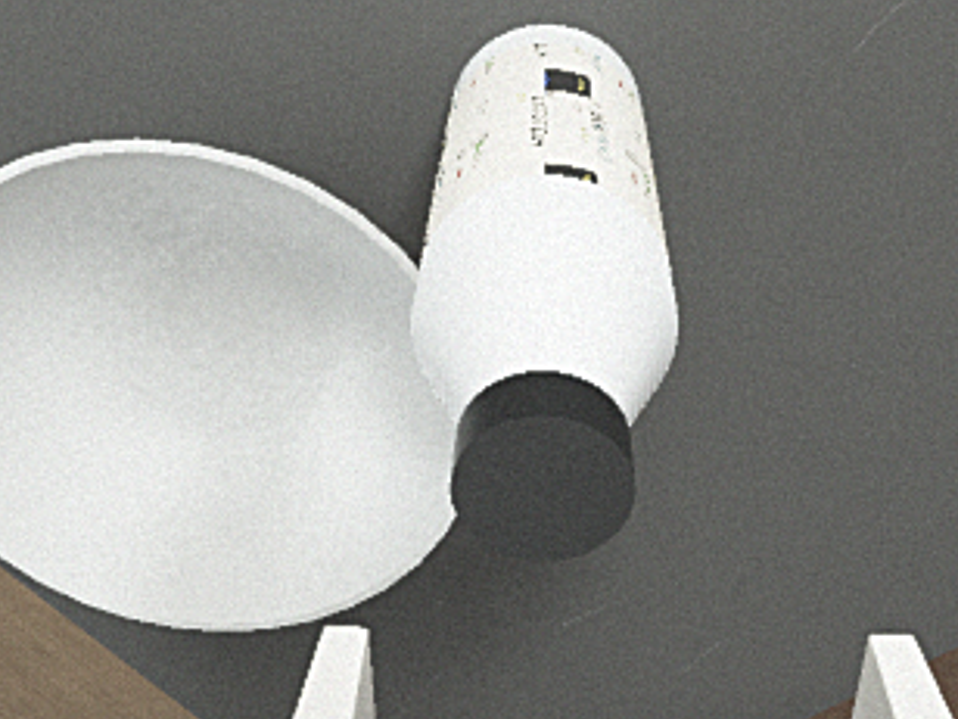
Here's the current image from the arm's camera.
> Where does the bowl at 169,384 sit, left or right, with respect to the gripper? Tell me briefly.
The bowl? left.
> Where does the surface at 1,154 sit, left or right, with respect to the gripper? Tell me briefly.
The surface at 1,154? left.
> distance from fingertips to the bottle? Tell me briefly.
I estimate 8.4 centimeters.
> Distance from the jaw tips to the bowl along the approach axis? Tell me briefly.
20.9 centimeters.
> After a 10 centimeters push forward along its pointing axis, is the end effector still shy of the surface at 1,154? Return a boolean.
true
